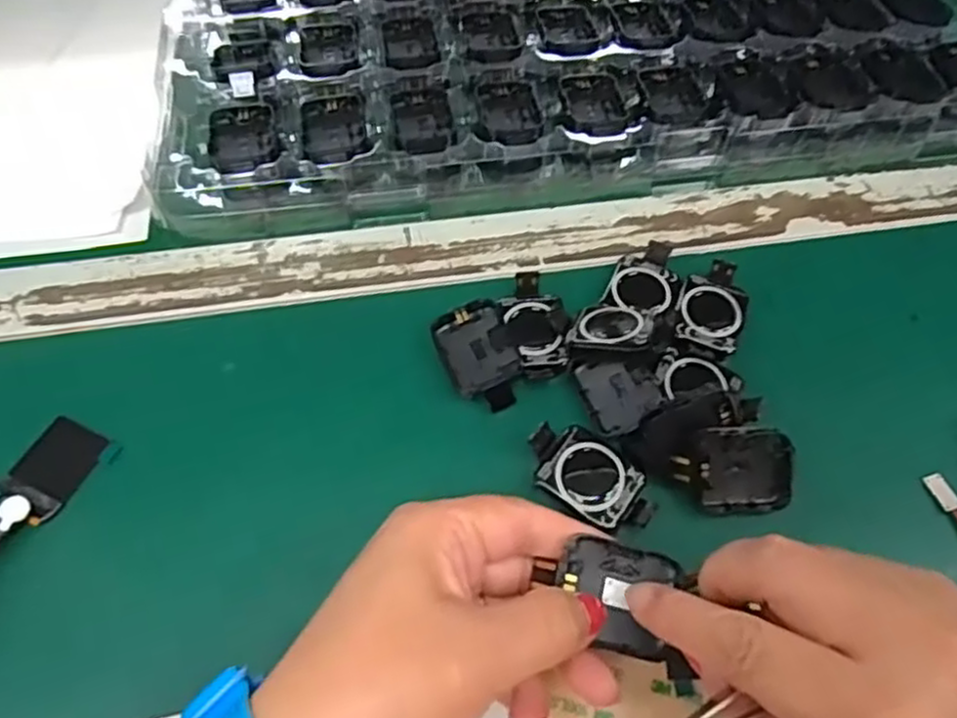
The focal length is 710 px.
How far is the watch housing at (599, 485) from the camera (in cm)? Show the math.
Edge pixels: (532, 434), (649, 520)
Actual size: about 6.0 cm
Size in pixels = sqrt((649 - 532)^2 + (520 - 434)^2) = 145 px
Depth = focal length * actual size / size in pixels = 710 * 6.0 / 145 = 29.4 cm
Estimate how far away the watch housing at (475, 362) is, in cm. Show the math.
Edge pixels: (457, 307), (502, 410)
Actual size: about 5.1 cm
Size in pixels = sqrt((502 - 457)^2 + (410 - 307)^2) = 112 px
Depth = focal length * actual size / size in pixels = 710 * 5.1 / 112 = 32.3 cm
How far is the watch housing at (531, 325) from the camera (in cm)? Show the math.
Edge pixels: (516, 274), (558, 373)
Actual size: about 5.0 cm
Size in pixels = sqrt((558 - 516)^2 + (373 - 274)^2) = 108 px
Depth = focal length * actual size / size in pixels = 710 * 5.0 / 108 = 32.9 cm
